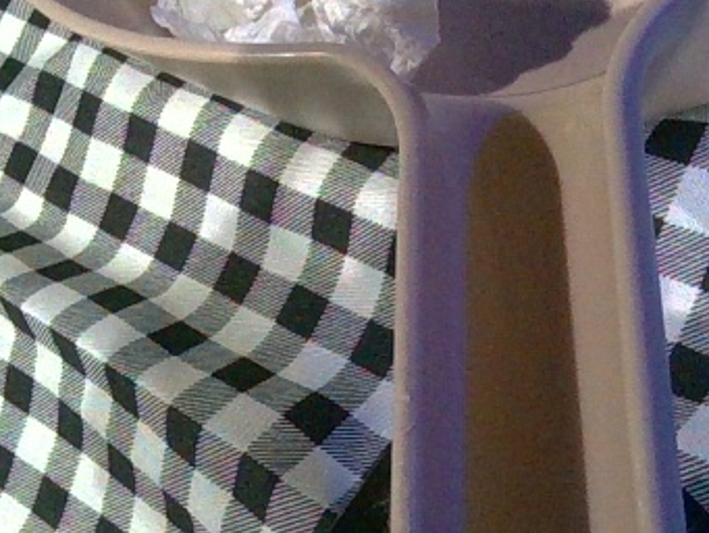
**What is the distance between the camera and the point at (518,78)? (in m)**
Roughly 0.166 m from the viewpoint.

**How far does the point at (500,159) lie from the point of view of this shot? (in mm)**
The camera is 104 mm from the point at (500,159).

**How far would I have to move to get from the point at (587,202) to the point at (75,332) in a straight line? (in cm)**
About 13.7 cm apart.

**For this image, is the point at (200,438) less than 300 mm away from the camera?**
Yep

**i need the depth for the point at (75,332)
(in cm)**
I'd estimate 19.5 cm.

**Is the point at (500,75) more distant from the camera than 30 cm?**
Nope

